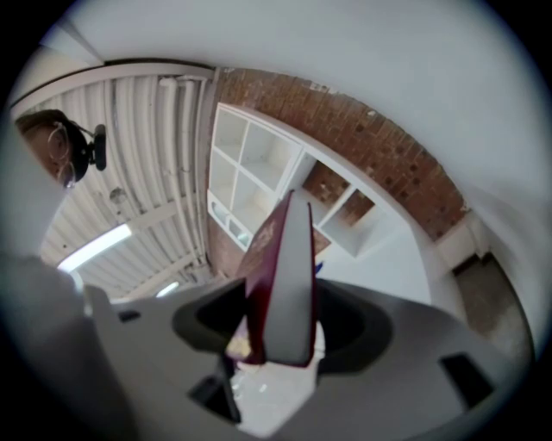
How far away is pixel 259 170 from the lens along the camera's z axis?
75.1cm

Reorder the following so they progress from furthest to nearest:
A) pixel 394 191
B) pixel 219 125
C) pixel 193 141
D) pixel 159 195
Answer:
pixel 159 195 → pixel 193 141 → pixel 219 125 → pixel 394 191

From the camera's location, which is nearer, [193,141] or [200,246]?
[193,141]

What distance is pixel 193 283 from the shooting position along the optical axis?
405.8 cm

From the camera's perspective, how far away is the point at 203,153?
1.376 meters

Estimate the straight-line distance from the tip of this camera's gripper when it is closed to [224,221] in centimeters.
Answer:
114.9

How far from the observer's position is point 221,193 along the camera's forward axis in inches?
42.43

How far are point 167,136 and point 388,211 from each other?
1.739 m

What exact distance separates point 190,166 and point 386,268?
192.3cm

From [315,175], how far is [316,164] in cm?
7.2

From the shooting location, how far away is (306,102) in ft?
1.992

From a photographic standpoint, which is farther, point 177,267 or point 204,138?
point 177,267

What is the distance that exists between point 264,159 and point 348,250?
29.93 inches

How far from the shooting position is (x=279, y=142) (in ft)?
2.484

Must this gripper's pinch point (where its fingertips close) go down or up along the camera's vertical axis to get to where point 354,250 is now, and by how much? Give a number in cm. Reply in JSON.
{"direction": "down", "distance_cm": 10.8}

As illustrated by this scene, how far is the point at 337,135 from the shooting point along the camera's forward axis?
0.614 meters

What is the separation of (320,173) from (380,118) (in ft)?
1.515

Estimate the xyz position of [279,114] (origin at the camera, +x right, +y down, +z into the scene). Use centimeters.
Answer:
(0.9, -68.7, 73.0)

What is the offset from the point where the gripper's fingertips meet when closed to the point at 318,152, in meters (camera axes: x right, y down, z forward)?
(0.158, -0.297, 0.338)

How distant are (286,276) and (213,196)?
1.137 m

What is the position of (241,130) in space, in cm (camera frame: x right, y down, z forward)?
(-27.5, -65.7, 84.6)

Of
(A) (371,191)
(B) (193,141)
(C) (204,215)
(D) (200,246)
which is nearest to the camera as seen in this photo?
(A) (371,191)

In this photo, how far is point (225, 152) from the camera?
0.766 metres

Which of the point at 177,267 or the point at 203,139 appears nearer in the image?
the point at 203,139

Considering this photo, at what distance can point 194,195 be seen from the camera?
1718mm

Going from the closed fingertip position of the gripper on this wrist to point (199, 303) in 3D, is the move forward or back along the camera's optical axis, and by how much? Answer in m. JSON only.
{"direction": "back", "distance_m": 0.058}

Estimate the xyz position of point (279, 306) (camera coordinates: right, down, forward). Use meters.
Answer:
(0.001, 0.053, 0.069)
